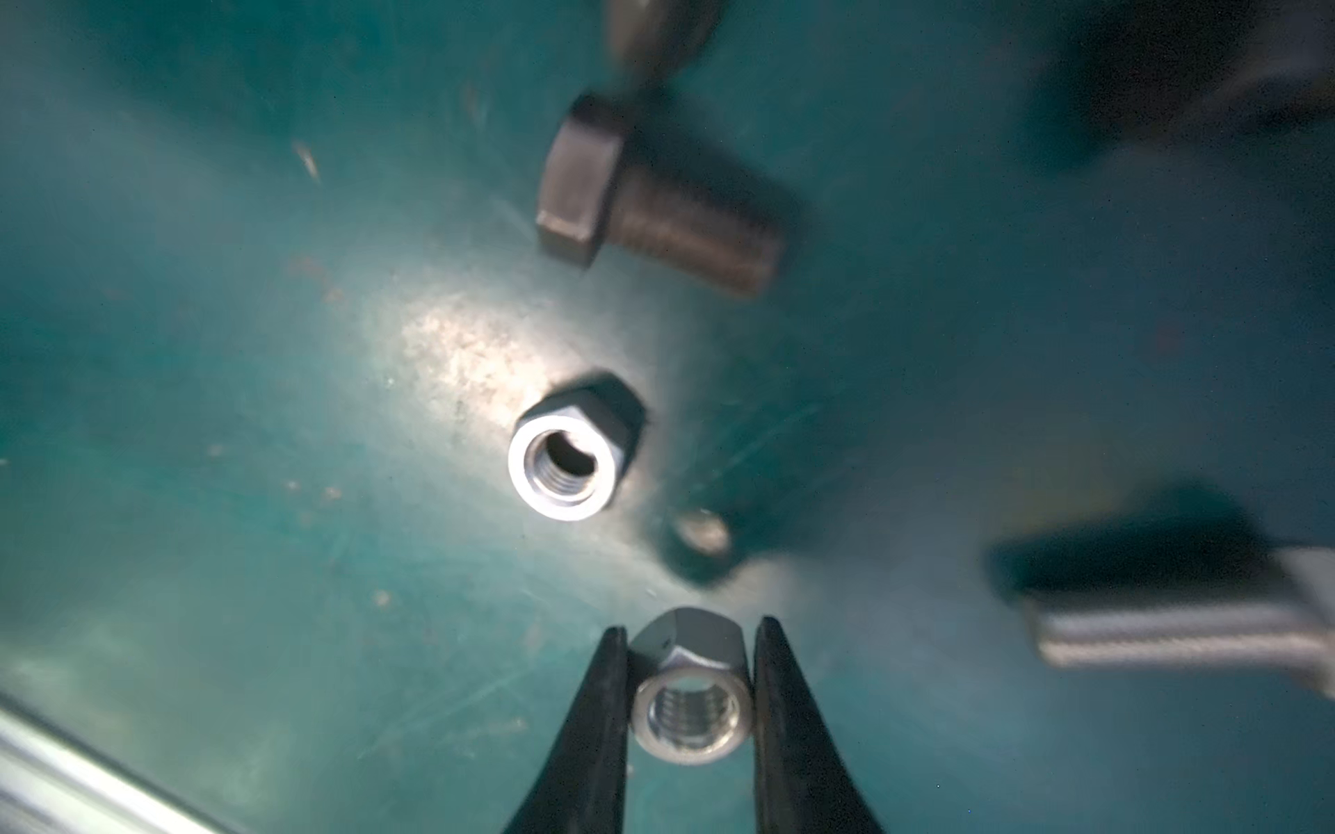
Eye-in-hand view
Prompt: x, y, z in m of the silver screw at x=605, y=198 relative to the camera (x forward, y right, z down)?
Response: 0.074, -0.009, -0.030

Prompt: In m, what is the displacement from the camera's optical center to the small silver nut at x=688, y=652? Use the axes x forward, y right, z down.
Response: 0.081, 0.004, 0.040

